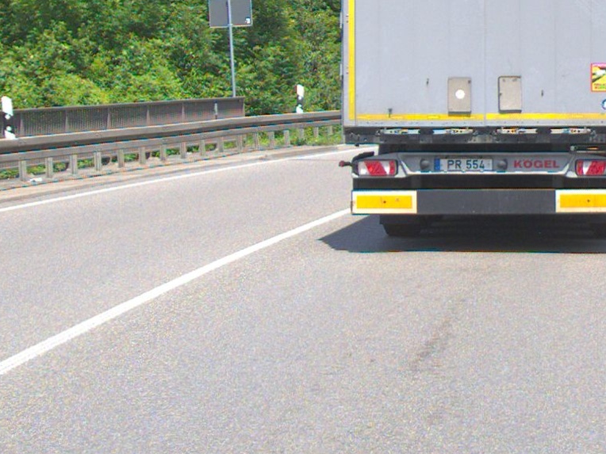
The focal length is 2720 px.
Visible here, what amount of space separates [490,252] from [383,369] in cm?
942

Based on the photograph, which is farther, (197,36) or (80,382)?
(197,36)

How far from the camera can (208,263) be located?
73.1 feet

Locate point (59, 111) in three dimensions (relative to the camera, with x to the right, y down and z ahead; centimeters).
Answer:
(-370, -175, 4129)

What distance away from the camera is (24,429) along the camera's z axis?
478 inches

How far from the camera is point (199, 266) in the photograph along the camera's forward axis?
22318 mm

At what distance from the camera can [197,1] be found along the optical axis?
59.8m

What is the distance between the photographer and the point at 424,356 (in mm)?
15188

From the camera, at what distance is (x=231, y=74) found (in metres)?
58.3

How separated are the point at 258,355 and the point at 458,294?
175 inches

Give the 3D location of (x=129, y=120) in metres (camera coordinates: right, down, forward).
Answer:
(-2.87, -1.74, 45.10)

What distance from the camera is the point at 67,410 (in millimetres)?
12878

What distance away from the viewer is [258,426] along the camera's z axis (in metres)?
12.2

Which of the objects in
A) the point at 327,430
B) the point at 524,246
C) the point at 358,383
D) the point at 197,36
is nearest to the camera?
the point at 327,430

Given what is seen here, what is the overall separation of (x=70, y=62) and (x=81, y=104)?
903 cm

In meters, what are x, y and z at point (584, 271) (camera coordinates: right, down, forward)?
(2.24, 0.35, 21.60)

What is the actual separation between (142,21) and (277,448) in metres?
45.1

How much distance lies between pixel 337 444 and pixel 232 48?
4650cm

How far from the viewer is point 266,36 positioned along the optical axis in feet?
196

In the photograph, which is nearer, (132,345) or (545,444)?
(545,444)

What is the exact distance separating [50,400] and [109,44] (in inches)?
1653

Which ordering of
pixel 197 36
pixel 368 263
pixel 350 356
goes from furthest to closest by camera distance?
pixel 197 36 > pixel 368 263 > pixel 350 356

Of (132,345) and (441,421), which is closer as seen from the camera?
(441,421)
